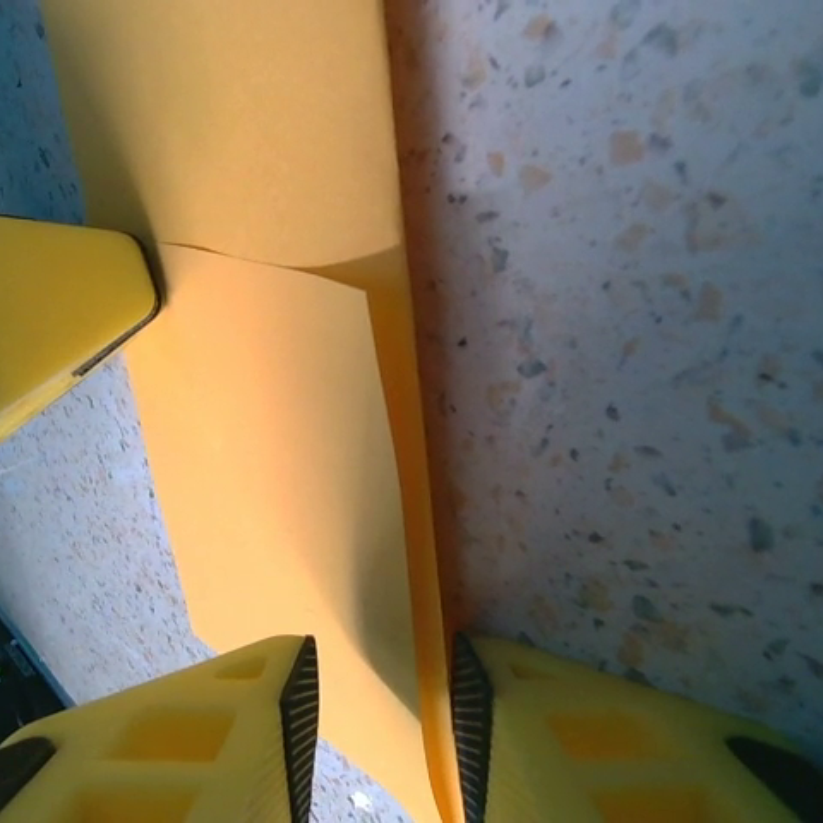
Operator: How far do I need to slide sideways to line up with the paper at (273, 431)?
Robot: left 0.018 metres
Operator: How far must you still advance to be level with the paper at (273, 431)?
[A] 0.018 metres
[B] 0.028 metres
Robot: B
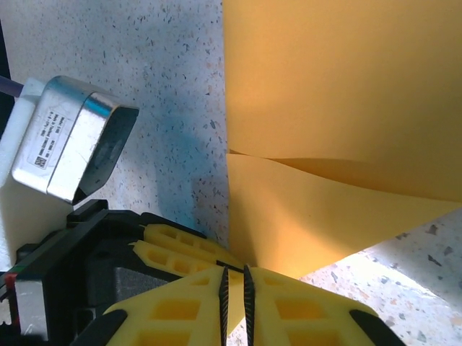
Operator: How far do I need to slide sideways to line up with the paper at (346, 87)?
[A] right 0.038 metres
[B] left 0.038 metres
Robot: A
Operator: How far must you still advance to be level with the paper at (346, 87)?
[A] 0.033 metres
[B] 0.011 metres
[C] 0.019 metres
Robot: A
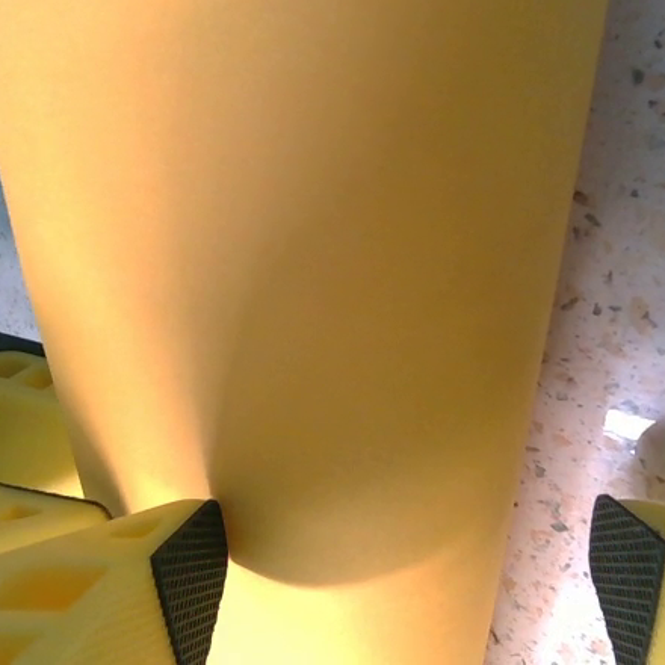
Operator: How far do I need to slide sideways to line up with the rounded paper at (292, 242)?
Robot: left 0.014 metres
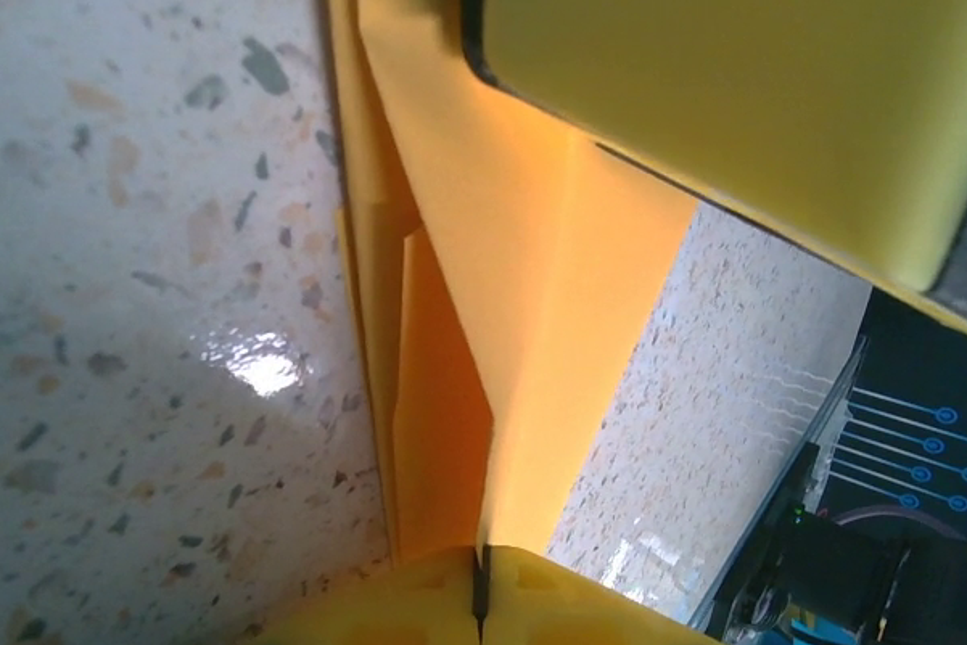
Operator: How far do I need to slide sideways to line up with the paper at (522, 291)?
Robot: right 0.005 metres
